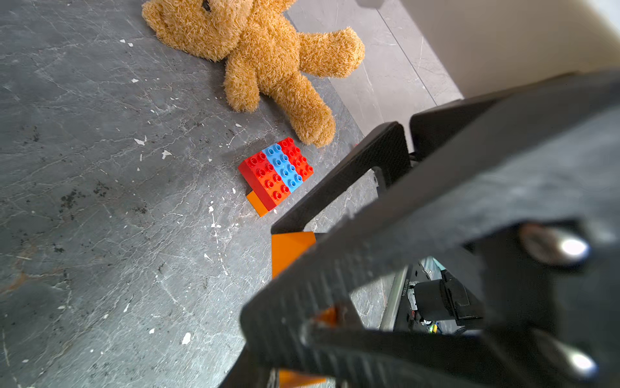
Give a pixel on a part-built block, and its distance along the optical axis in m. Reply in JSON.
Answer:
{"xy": [276, 171], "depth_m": 0.282}

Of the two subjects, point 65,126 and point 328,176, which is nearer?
point 328,176

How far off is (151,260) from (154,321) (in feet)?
0.152

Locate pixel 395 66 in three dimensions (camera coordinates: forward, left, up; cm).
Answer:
(60.9, -24.2, 31.2)

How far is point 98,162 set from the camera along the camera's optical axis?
195 mm

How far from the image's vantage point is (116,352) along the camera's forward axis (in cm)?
15.6

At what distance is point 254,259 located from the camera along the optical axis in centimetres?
25.4

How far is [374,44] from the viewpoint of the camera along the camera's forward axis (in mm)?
610

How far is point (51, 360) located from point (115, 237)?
77 mm

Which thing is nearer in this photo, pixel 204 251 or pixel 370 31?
pixel 204 251

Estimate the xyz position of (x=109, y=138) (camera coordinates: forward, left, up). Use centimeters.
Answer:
(20.8, 19.2, 4.1)

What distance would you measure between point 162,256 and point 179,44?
266 millimetres

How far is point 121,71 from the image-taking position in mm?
242

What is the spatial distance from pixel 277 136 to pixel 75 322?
299 mm

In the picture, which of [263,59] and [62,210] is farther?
[263,59]

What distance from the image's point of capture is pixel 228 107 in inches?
12.87

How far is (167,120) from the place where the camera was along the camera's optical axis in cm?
25.5

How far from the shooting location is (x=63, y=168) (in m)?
0.178
